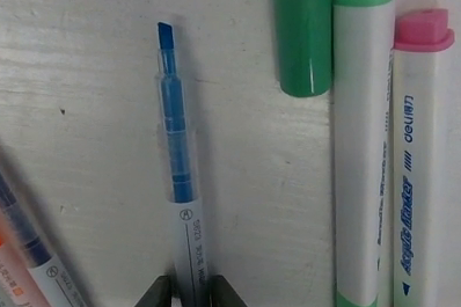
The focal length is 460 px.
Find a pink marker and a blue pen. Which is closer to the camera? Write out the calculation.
Pink marker: at (424, 38), depth: about 9.9 cm
Blue pen: at (190, 256), depth: about 13.4 cm
Comparison: 9.9 < 13.4
Closer: pink marker
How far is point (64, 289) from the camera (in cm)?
14.8
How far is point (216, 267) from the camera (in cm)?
14.5
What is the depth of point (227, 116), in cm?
11.8
